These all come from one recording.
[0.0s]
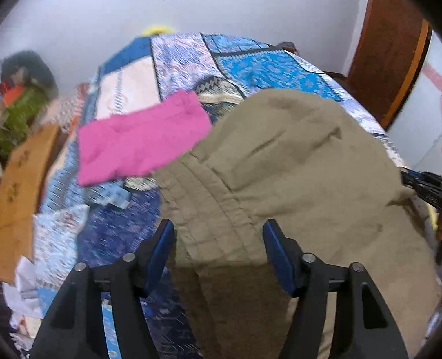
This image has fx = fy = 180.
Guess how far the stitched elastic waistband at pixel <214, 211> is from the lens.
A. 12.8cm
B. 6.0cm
A
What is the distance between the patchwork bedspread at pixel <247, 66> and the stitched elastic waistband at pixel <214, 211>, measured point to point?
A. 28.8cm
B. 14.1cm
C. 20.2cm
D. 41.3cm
D
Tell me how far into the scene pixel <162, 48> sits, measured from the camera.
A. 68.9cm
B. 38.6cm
B
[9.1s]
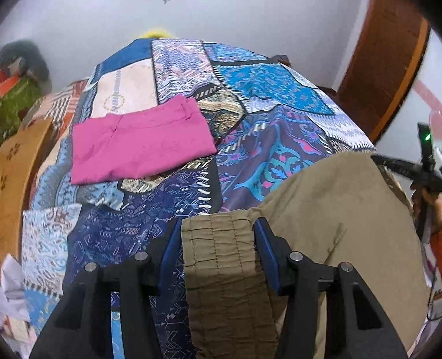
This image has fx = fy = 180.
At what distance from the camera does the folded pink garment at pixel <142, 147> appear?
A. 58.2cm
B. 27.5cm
B
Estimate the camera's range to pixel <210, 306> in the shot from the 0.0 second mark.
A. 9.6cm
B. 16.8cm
A
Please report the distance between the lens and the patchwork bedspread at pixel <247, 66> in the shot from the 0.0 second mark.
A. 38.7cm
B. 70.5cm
A
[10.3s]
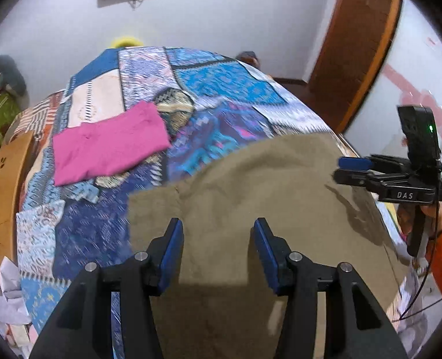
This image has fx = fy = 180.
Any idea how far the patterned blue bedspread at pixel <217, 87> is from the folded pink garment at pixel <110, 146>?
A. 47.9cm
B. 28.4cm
B
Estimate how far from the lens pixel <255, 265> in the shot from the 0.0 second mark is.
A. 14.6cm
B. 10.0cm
B
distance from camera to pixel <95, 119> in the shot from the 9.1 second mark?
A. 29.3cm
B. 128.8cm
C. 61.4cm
A
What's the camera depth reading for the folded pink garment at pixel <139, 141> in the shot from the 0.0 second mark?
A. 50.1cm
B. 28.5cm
B
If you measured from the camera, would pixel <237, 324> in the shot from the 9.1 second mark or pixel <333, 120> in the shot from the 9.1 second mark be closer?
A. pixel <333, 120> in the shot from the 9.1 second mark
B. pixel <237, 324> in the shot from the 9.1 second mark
B
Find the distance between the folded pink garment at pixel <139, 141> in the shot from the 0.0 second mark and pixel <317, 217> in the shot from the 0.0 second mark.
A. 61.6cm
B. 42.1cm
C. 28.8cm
C
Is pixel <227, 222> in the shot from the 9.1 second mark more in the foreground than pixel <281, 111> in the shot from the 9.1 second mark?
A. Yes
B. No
A
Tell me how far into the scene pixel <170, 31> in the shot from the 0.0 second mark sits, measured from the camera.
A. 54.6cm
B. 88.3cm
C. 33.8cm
B
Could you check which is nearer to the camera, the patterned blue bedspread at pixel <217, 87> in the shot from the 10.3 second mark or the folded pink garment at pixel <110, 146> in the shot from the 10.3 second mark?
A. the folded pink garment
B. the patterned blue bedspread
A
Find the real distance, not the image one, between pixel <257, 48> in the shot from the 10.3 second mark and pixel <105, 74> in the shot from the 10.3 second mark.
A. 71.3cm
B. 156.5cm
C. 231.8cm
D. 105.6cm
B
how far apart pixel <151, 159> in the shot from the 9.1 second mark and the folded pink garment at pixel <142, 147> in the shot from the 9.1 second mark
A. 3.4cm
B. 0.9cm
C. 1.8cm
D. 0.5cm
A
